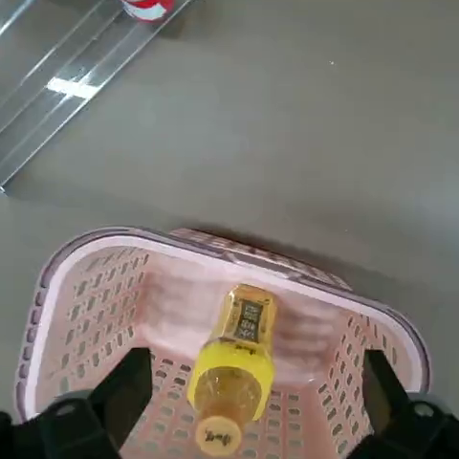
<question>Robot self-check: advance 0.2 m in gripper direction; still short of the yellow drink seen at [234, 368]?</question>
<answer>no</answer>
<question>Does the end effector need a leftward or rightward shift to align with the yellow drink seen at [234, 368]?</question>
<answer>left</answer>
